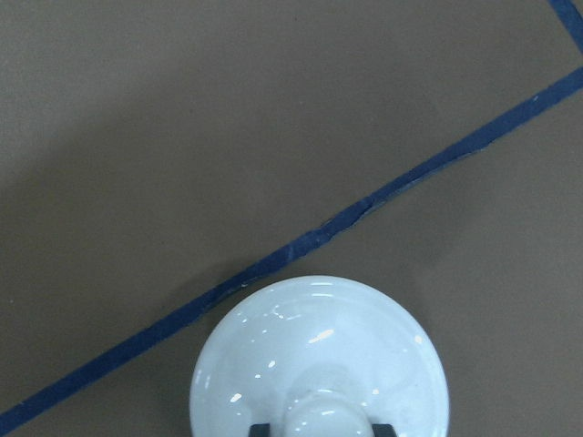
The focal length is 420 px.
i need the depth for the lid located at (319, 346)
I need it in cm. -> 18.3
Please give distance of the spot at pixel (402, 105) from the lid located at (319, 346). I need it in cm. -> 11.9
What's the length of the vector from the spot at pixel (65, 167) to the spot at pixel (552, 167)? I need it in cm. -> 23.4
